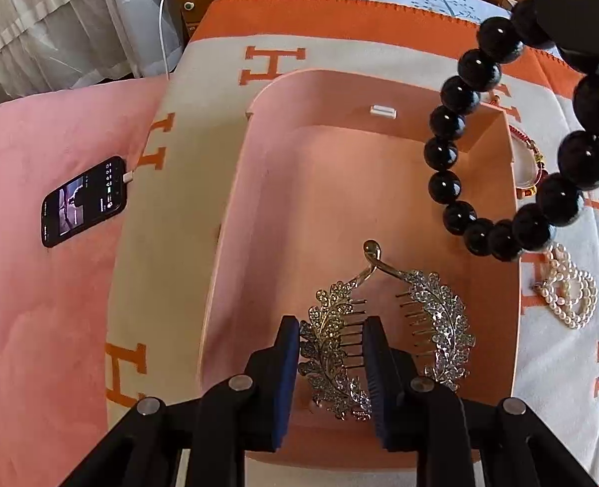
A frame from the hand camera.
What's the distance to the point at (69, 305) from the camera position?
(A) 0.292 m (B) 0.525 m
A
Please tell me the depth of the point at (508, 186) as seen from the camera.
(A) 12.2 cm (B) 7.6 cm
A
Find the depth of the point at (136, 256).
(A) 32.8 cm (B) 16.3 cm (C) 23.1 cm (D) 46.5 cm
B
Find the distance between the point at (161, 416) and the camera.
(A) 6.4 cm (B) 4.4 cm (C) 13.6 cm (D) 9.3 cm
A
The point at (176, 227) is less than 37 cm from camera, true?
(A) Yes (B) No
A
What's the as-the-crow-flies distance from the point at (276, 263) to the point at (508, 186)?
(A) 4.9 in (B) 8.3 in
A
